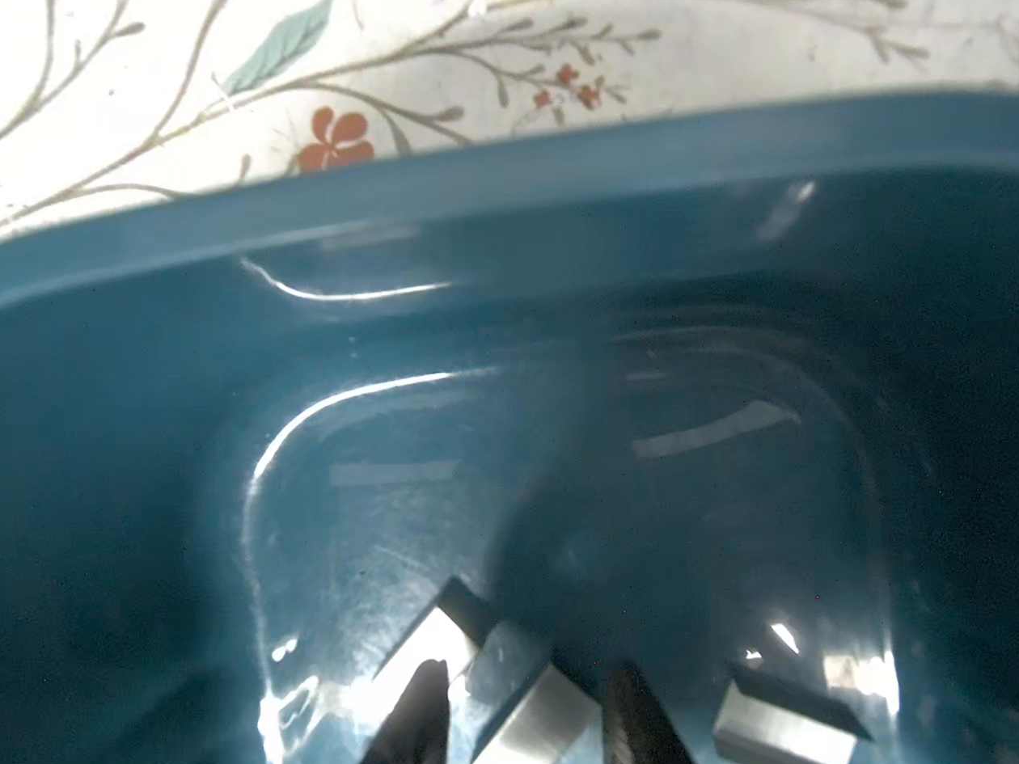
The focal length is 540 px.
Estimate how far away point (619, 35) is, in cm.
10.6
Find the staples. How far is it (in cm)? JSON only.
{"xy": [528, 734], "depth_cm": 10.8}
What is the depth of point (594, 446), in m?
0.10
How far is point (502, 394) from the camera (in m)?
0.11
